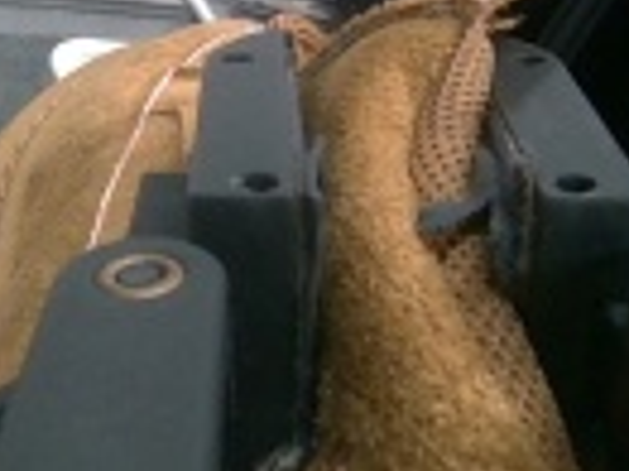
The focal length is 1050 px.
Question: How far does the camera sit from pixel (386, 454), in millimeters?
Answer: Around 85 millimeters

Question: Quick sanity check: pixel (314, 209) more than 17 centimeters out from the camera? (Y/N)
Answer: N

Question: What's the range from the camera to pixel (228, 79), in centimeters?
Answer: Around 10.7 centimeters

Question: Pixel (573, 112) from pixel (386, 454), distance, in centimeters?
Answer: Around 3.7 centimeters

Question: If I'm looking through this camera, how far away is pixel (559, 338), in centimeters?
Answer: Around 8.8 centimeters

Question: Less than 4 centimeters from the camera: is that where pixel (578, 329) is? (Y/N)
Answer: N

